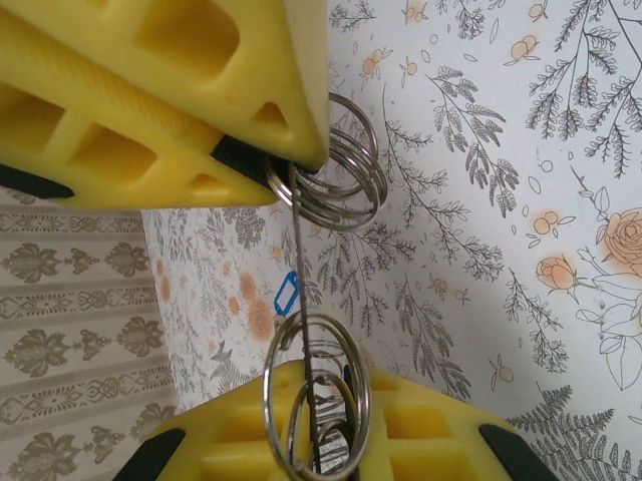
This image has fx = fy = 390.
Does the surface at (260, 341) lie farther from the camera than the surface at (386, 364)? (Y/N) Answer: Y
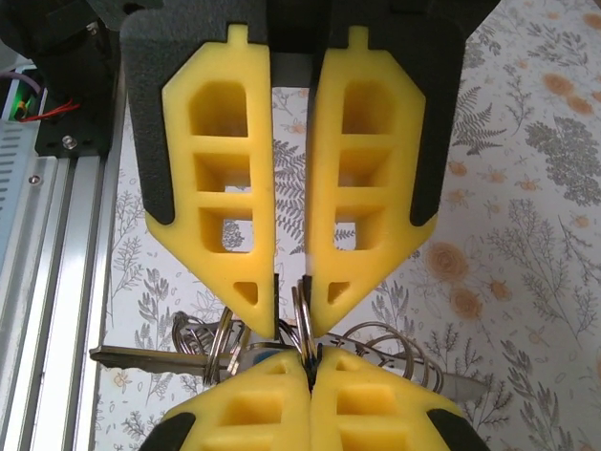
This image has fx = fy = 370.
Does the surface at (139, 161) lie farther from the camera than the surface at (7, 297)? (Y/N) Answer: N
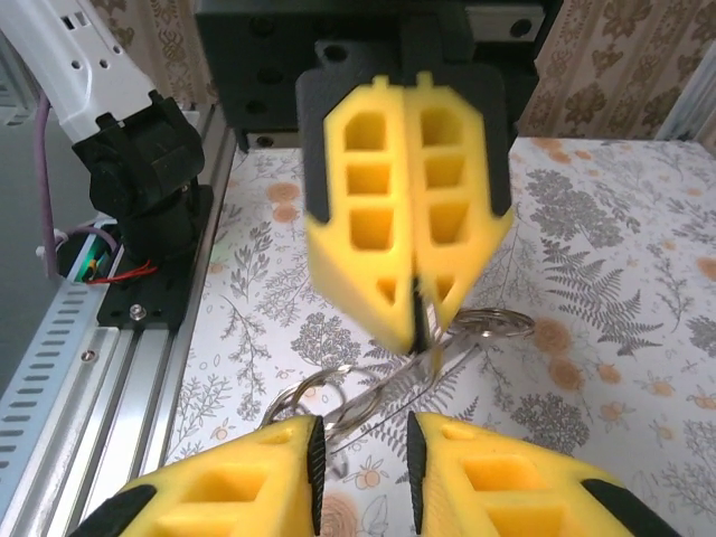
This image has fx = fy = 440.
Does the surface at (77, 207) lie farther from the camera than the surface at (122, 212)? (Y/N) Answer: Y
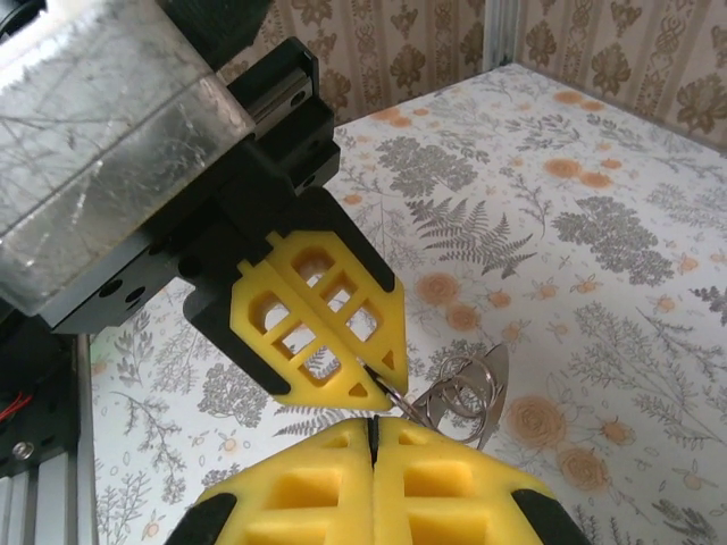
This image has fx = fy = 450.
Does the surface at (299, 313) lie farther from the camera than the surface at (566, 128)? (Y/N) Answer: N
